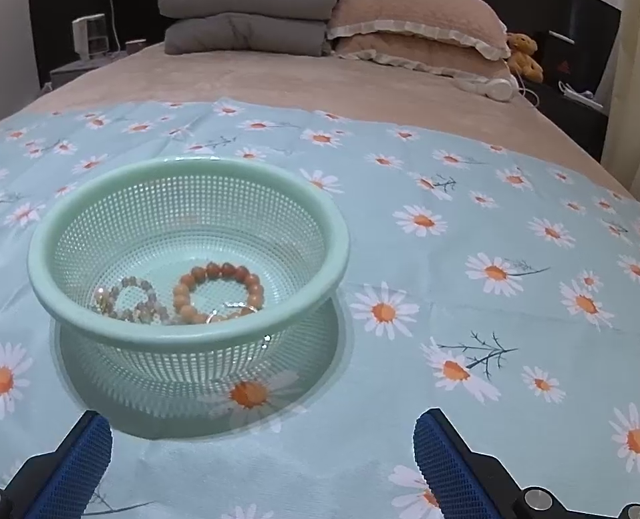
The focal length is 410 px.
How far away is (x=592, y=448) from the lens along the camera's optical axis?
8.90 inches

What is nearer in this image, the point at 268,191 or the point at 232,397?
the point at 232,397

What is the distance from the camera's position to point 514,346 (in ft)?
0.990

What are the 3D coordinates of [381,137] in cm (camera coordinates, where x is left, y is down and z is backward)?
(-10.2, -19.5, -63.6)

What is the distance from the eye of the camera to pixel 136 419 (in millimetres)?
214

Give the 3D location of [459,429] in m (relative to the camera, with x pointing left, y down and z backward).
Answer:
(-0.093, 0.105, -0.237)

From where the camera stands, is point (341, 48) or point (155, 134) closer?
point (155, 134)

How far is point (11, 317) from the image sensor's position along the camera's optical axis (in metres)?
0.254

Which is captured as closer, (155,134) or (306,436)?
(306,436)

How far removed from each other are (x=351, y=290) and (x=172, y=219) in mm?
165

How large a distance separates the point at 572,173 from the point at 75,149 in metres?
0.874

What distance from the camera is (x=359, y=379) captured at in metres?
0.263

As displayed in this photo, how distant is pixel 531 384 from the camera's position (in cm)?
27.2

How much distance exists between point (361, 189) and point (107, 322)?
35.2 cm

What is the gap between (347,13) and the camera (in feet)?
4.266

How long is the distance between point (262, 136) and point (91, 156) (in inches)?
9.71

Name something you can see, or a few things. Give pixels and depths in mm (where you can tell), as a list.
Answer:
- paler beaded bracelet [129,300]
- cloth [459,233]: 424 mm

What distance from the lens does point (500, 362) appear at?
0.288 meters
